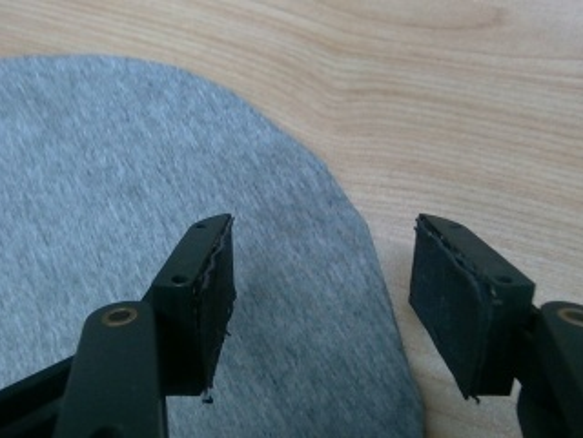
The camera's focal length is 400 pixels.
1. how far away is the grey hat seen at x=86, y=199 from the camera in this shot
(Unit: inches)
5.0
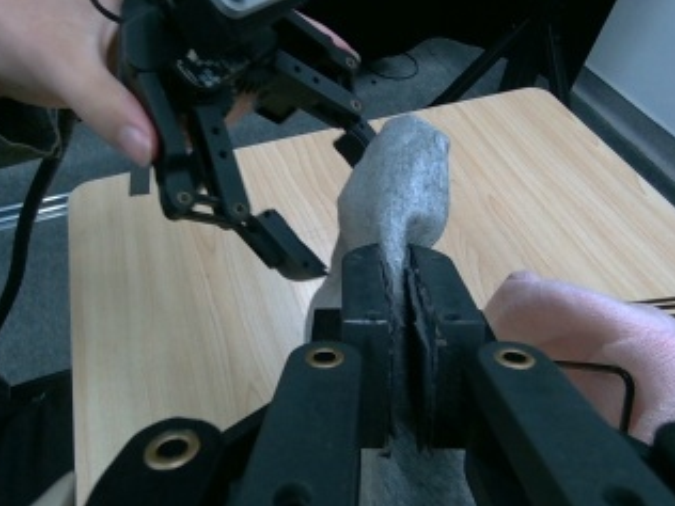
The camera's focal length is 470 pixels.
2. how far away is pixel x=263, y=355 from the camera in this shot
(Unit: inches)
14.8
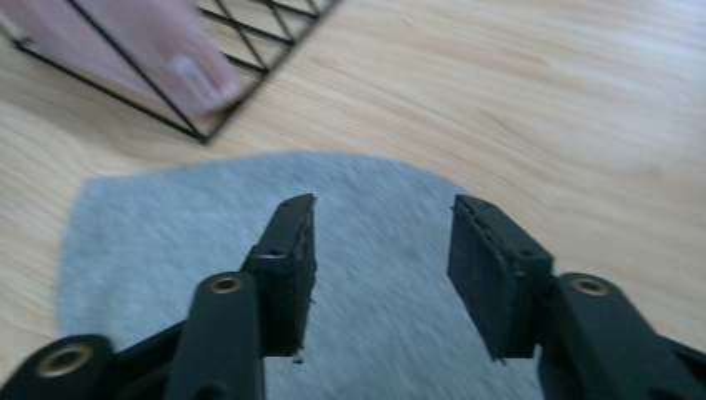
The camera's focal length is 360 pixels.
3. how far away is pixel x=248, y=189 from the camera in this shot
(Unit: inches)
7.7
